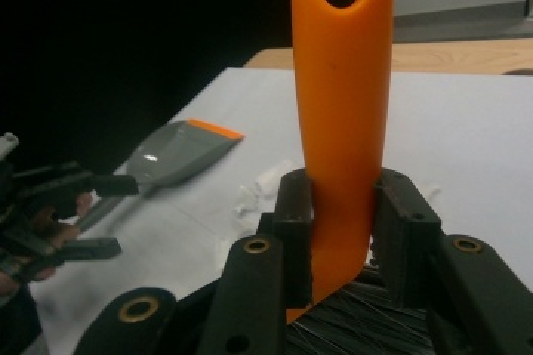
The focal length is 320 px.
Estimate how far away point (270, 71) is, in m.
0.59
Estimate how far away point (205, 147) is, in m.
0.50
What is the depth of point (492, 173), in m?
0.27
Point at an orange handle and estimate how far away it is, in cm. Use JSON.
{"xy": [342, 36], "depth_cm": 7.7}
